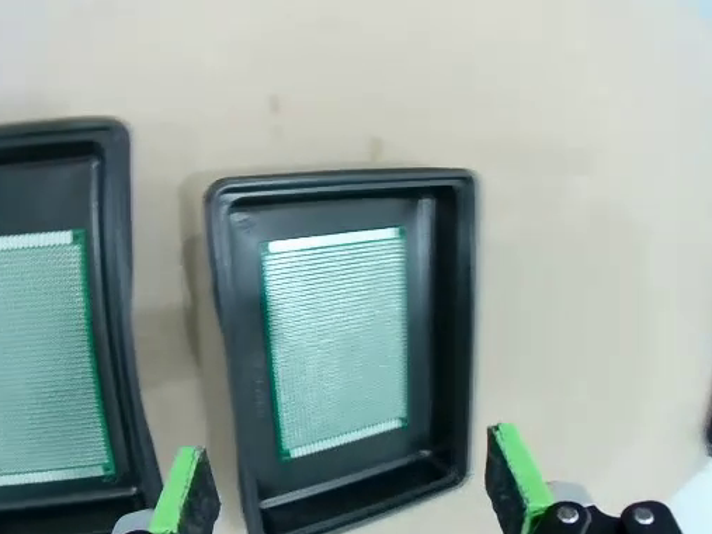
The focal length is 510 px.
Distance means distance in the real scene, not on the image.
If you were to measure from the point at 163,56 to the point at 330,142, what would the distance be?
91mm

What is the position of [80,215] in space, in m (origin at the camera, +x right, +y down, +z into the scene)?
(-0.118, -0.023, 0.196)

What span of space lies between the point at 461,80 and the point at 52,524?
0.319 m

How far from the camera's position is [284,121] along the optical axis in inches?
9.19

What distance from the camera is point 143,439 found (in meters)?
0.196

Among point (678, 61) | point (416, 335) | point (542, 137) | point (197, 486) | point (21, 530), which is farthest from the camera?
point (678, 61)

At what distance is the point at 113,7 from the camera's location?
0.188 m

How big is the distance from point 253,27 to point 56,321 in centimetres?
16.1

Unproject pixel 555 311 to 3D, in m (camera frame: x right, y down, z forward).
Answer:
(0.142, 0.030, 0.341)

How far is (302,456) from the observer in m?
0.264

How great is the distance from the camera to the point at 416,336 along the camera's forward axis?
287 mm

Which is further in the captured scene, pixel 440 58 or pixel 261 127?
pixel 440 58

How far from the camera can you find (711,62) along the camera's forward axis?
41.4 centimetres

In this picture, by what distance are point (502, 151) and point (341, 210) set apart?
11.3 centimetres

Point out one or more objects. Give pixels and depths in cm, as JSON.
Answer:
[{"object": "BCB", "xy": [16, 354], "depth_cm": 18.8}]

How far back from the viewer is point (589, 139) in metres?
0.332

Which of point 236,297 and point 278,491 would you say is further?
point 278,491

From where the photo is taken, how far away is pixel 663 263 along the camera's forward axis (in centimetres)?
40.7
